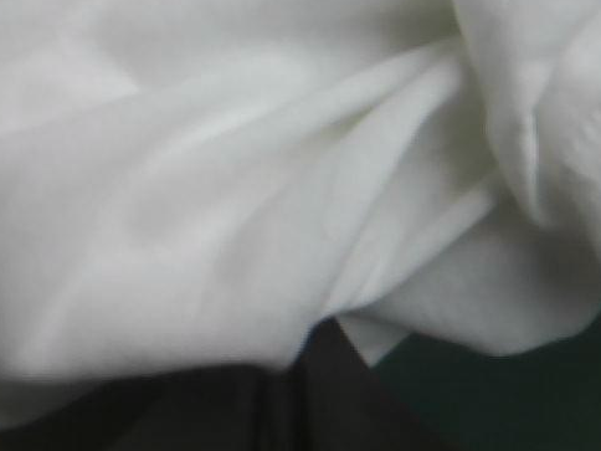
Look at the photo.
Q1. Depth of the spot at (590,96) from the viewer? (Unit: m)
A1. ~0.102 m

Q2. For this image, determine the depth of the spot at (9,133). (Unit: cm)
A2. ~10.8 cm

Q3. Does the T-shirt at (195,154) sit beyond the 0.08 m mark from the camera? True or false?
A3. true

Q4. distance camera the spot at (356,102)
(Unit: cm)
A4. ~11.4 cm

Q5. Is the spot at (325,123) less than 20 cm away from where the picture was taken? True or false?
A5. true

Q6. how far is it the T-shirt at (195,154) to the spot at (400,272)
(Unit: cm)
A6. ~4.5 cm

